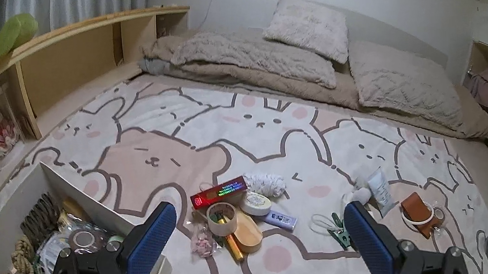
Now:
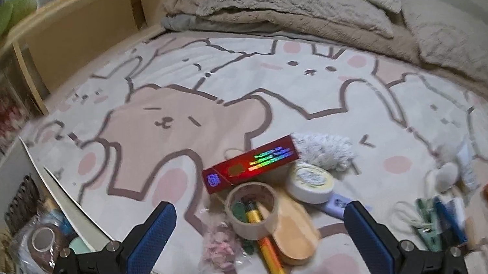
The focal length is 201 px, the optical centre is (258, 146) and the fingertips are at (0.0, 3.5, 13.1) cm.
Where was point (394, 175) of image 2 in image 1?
[316, 198]
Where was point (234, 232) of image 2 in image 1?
[211, 232]
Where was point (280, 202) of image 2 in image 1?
[237, 214]
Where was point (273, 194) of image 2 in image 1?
[234, 209]
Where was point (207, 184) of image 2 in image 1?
[194, 203]
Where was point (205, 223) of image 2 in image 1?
[191, 230]
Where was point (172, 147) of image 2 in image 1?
[161, 181]
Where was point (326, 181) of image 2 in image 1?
[265, 202]
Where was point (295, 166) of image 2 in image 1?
[246, 194]
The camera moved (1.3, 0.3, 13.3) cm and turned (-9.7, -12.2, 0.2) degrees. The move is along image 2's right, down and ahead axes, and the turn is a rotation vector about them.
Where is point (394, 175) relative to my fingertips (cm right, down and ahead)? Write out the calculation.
In image 1: (316, 198)
Lens distortion: too large to triangulate
Estimated depth ≈ 21.0 cm
Right of the camera ≈ 17.2 cm
Down from the camera ≈ 3.7 cm
From the fingertips = (right, down, depth) - fingertips = (17.2, 3.7, 21.0) - (0.0, 3.5, 13.1) = (17.2, 0.2, 7.9) cm
Would the fingertips close on that exact spot? no
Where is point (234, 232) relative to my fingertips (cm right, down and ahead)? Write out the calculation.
In image 1: (211, 232)
Lens distortion: too large to triangulate
Estimated depth ≈ 17.1 cm
Right of the camera ≈ -2.2 cm
Down from the camera ≈ 7.9 cm
From the fingertips = (right, down, depth) - fingertips = (-2.2, 7.9, 17.1) - (0.0, 3.5, 13.1) = (-2.2, 4.4, 4.0) cm
Would the fingertips close on that exact spot? no
